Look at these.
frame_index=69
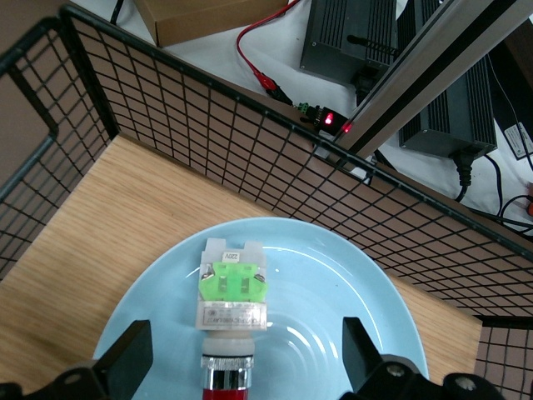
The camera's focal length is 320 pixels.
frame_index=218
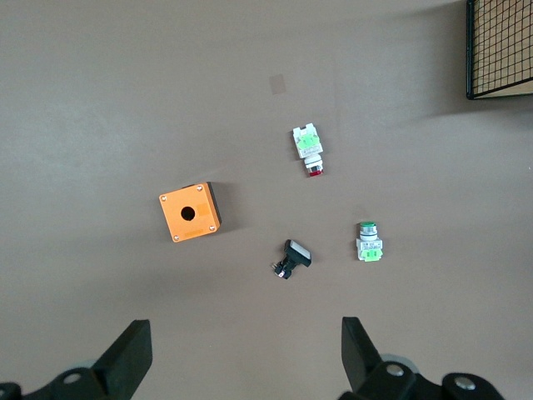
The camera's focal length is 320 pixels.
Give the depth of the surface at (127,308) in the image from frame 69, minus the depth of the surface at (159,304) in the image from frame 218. -41.3 cm
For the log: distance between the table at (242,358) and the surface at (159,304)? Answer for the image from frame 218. 18.2 cm
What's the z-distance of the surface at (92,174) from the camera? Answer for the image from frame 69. 20.0 cm
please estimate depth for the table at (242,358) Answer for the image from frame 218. 59.6 cm
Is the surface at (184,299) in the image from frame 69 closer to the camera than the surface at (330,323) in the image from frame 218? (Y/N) Y
